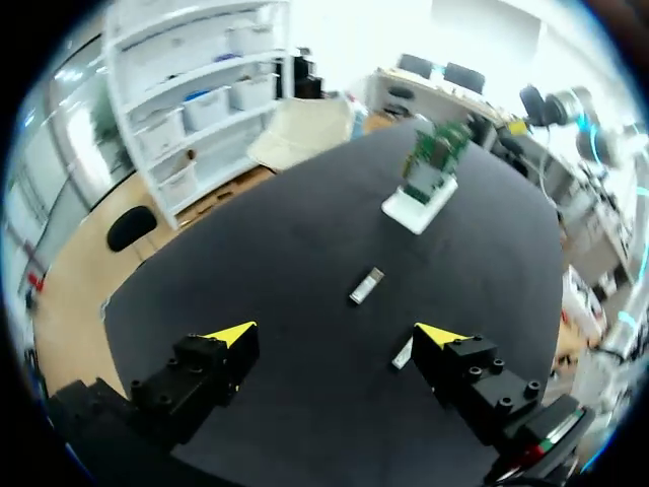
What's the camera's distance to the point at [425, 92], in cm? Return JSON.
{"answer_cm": 226.5}
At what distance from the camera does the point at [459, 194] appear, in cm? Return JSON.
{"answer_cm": 42.1}
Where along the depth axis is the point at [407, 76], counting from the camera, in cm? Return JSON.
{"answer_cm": 206.4}
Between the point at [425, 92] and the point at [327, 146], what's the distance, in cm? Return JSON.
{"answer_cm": 233.2}
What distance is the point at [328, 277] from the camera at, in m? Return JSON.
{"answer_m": 0.284}
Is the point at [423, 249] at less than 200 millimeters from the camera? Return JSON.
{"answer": false}
